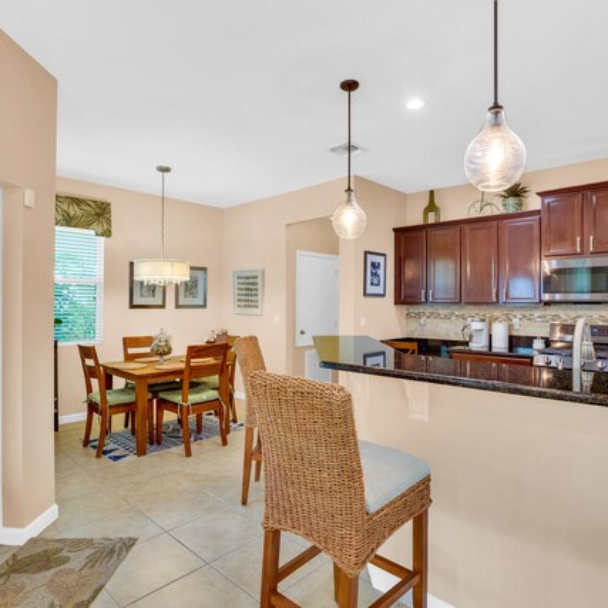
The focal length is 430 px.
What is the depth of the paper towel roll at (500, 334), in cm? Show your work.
Endpoints: (500, 320), (499, 352)
Actual size ~ 34.1 cm
Size in the image = sqrt((500 - 499)**2 + (352 - 320)**2) = 32 px
Depth = focal length * actual size / size in the image = 430 * 34.1 / 32 = 458.2 cm
